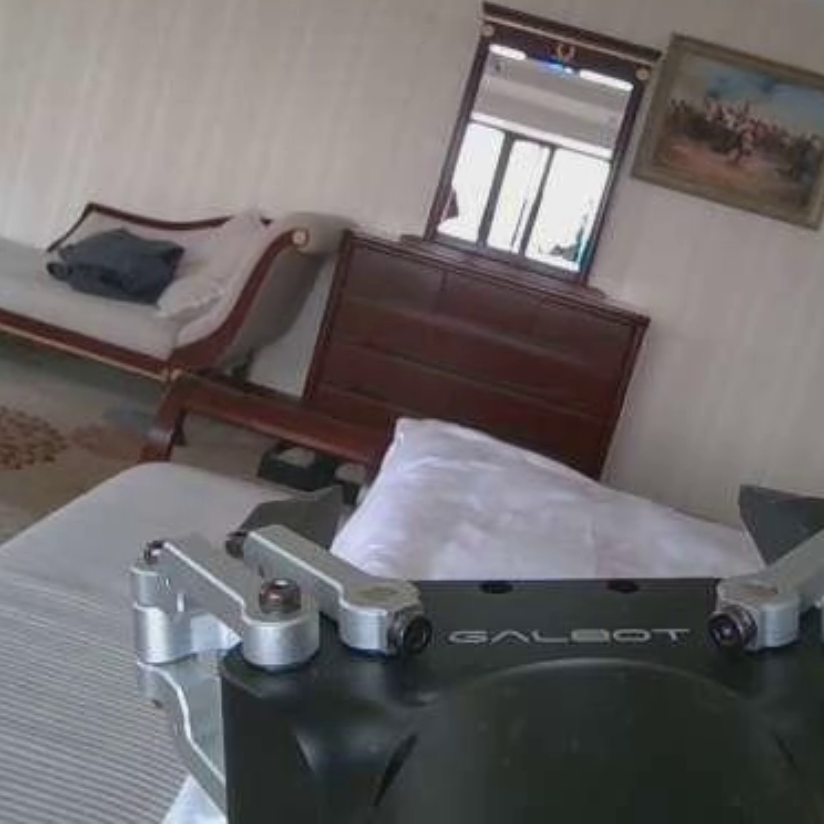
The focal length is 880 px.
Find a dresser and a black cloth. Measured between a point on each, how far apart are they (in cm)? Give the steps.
Dresser: pixel (435, 331), depth ≈ 320.7 cm
Black cloth: pixel (116, 264), depth ≈ 312.5 cm
Gap in the image plane ≈ 116.5 cm
Depth gap = 320.7 − 312.5 = 8.2 cm
Total distance = √(gap in the image plane² + depth gap²) = √(116.5² + 8.2²) = 116.8 cm
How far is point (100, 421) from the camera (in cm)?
295.0
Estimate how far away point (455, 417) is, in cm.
323.2
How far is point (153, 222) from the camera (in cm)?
360.5
